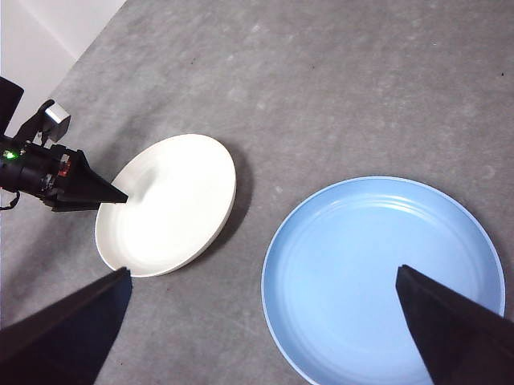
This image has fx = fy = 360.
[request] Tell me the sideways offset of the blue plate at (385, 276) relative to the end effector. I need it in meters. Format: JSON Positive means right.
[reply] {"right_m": 0.110}
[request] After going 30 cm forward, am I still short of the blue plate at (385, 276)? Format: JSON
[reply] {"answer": false}
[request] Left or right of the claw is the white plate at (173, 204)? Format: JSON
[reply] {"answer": "left"}
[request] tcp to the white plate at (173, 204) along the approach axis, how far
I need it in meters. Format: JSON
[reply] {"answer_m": 0.320}
